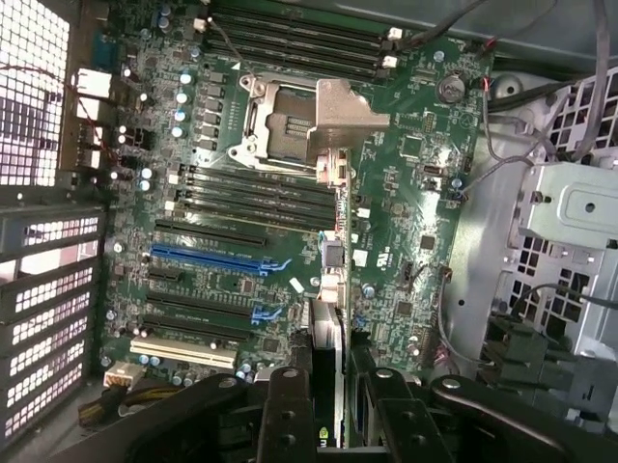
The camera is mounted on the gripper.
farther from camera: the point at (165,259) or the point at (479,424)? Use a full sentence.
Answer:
Given the point at (165,259) and the point at (479,424), the farther one from the lens is the point at (165,259).
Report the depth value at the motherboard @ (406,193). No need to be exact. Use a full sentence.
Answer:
Seen from the camera, the motherboard @ (406,193) lies at a depth of 310 millimetres.
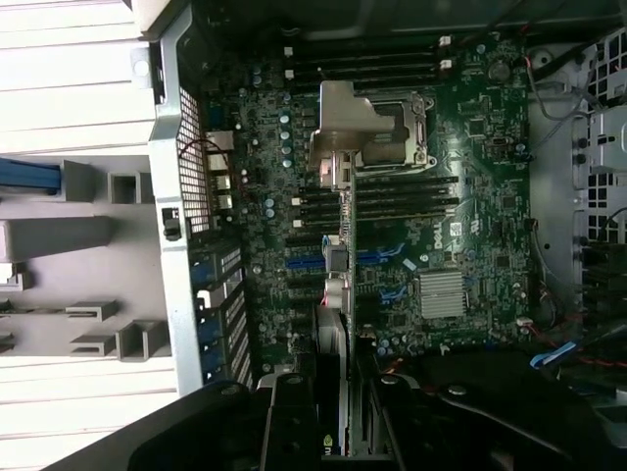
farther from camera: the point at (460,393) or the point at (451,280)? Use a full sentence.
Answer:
Given the point at (460,393) and the point at (451,280), the farther one from the lens is the point at (451,280).
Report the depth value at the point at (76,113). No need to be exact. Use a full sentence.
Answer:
Seen from the camera, the point at (76,113) lies at a depth of 387 millimetres.
